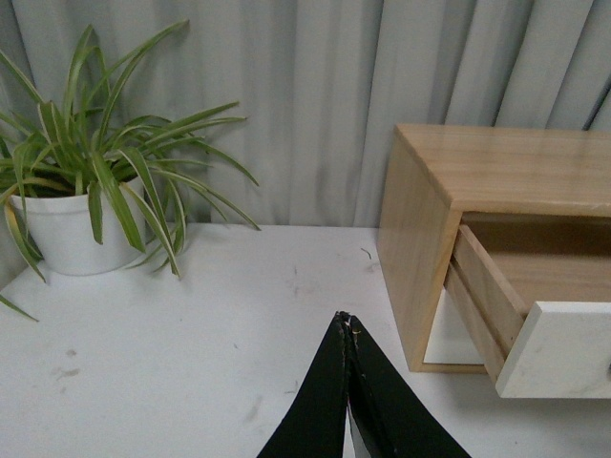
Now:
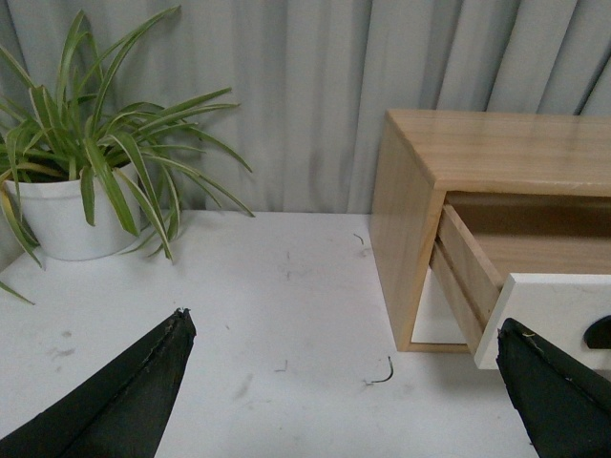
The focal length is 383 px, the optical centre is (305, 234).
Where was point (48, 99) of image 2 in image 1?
[56, 114]
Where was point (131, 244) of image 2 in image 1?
[136, 259]
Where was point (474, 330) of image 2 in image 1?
[495, 356]
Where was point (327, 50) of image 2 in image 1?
[336, 64]
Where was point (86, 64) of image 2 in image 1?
[93, 78]
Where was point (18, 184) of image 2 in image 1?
[24, 199]
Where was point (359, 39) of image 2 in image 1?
[368, 54]
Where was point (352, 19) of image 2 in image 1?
[361, 34]
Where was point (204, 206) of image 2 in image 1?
[210, 219]
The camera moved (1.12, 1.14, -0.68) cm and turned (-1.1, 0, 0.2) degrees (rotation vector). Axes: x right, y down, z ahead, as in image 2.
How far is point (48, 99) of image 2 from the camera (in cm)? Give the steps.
In image 1: (56, 114)
Lens distortion: small
With the camera's turn undone = (56, 114) rotated by (1.1, 0, -0.2) degrees = (54, 107)
Shift in y = 107 - 99 = 8 px, too small to triangulate
Depth ~ 46.1 cm
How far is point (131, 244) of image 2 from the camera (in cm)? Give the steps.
In image 1: (136, 259)
Lens distortion: small
With the camera's turn undone = (136, 259) rotated by (1.1, 0, -0.2) degrees = (136, 252)
Shift in y = 252 - 244 = 8 px, too small to triangulate
Depth ~ 58.8 cm
